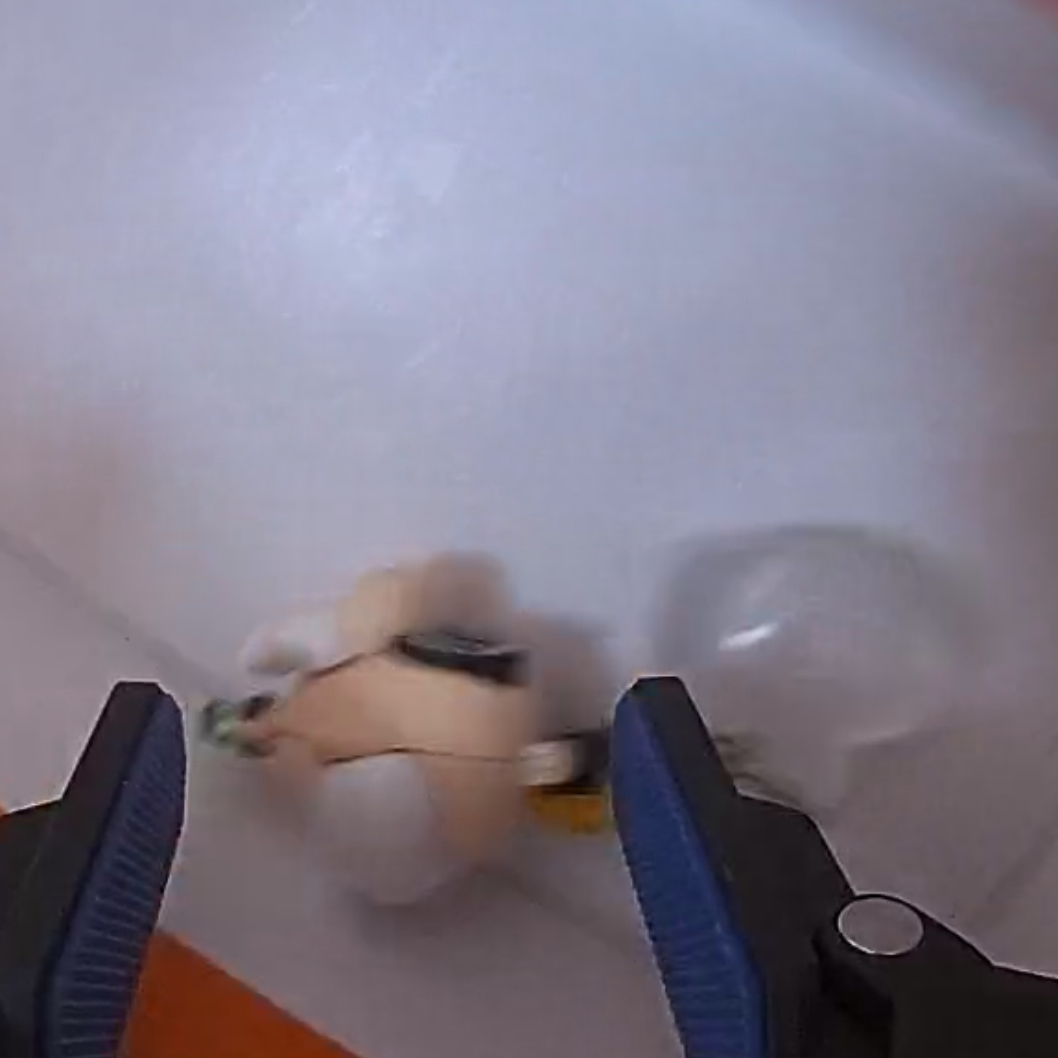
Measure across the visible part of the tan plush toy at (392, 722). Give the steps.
Physical size ≈ 3.7 cm
Endpoints: (297, 619), (506, 845)
Size in pixels = sqrt((506 - 297)^2 + (845 - 619)^2) = 308 px
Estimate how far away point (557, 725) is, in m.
0.138
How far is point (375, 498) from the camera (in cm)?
14.2
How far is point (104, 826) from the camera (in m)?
0.093
